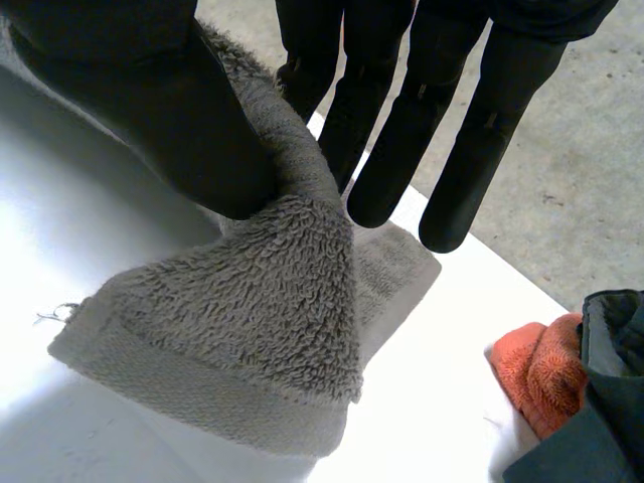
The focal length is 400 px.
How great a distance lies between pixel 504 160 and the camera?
0.554 m

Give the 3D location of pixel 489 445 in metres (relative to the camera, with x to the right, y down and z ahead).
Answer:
(0.103, 0.125, 0.236)

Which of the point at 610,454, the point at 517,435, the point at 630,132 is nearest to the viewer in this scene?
the point at 610,454

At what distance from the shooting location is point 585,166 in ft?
1.691

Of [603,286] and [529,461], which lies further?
[603,286]

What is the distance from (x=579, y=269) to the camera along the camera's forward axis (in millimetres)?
553

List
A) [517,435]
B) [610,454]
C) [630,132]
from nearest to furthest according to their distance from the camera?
[610,454]
[517,435]
[630,132]

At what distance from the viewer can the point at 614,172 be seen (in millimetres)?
505

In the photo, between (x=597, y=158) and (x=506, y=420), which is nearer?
(x=506, y=420)

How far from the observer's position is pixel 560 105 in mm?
508

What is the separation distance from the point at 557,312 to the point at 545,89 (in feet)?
0.977

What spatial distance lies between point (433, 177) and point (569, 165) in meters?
0.178

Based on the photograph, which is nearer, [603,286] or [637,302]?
[637,302]

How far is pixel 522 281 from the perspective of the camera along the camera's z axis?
559 mm

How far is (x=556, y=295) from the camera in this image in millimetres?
575

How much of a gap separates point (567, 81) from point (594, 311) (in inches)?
13.49

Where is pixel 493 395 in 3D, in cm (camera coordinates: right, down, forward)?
(12.2, 11.0, 27.4)

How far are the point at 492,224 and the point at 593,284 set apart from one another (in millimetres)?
157

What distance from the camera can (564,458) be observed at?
0.637 feet

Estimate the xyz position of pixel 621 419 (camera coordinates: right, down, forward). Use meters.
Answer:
(0.152, 0.091, 0.198)

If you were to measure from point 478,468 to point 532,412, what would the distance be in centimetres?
7.3

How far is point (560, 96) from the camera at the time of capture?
1.659ft

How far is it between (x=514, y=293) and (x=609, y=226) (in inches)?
6.72
